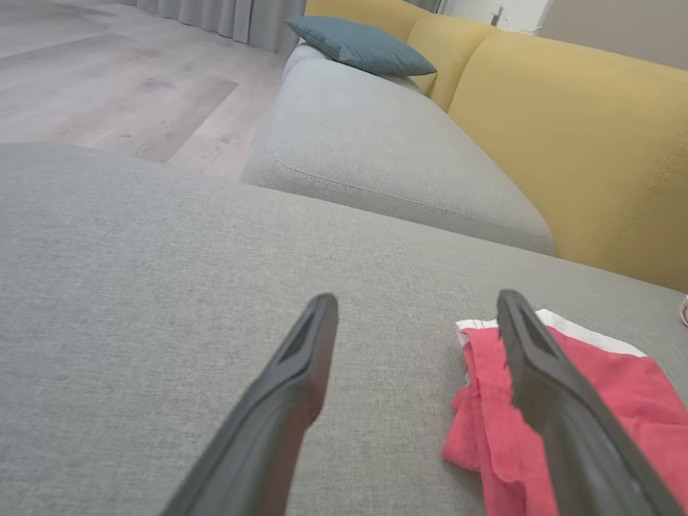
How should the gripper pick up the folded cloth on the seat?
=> Pinch a thick folded part of the cloth gently and lift it slowly so it doesn't unfold.
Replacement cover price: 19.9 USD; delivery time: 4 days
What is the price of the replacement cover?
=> The replacement cover costs 19.9 USD.
How far is the spot at pixel (105, 2) from me, looking through this camera? No need to be exact. Reply in plain English.
=> The photo places the spot at pixel (105, 2) at a depth of 10 ft.
Compare the depth of the spot at pixel (159, 36) and the spot at pixel (646, 418). Which is farther? Reply in plain English.
=> Checking the spot at pixel (159, 36) against the spot at pixel (646, 418), the farther from the camera turns out to be the spot at pixel (159, 36).
Out of the spot at pixel (218, 416) and the spot at pixel (244, 89), which is closer in? Reply in plain English.
=> Between the spot at pixel (218, 416) and the spot at pixel (244, 89), the one closer to the camera is the spot at pixel (218, 416).
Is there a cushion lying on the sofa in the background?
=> Yes, there is.
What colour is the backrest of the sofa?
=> Yellow
